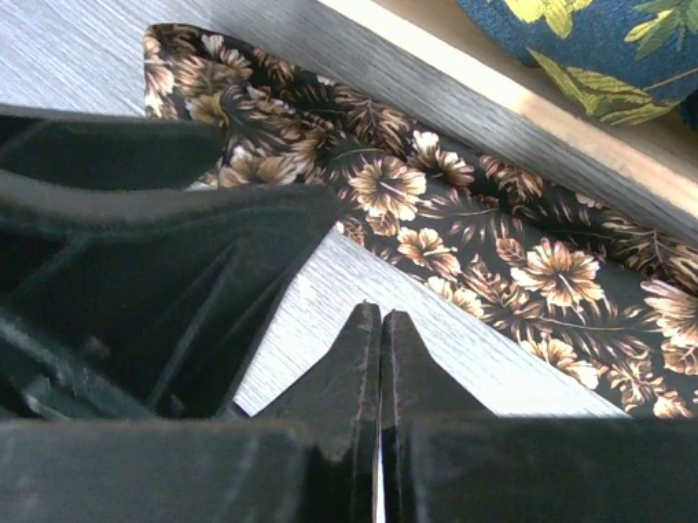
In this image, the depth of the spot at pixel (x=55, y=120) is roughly 17.6 cm.
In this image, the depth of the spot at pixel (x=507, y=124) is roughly 17.4 cm.
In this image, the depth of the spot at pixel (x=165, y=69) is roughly 22.1 cm.
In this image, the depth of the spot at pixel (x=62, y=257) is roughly 10.5 cm.
